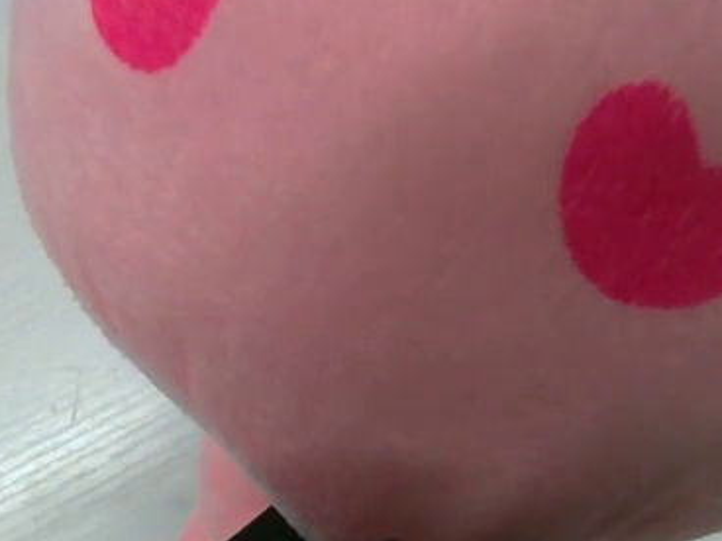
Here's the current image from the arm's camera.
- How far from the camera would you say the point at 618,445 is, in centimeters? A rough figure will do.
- Its depth is about 6 centimeters.
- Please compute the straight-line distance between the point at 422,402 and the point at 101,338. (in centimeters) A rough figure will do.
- Just about 26 centimeters.
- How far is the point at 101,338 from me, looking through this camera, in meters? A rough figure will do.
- 0.30 meters or so.
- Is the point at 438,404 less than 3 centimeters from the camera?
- No
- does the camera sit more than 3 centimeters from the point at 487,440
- Yes
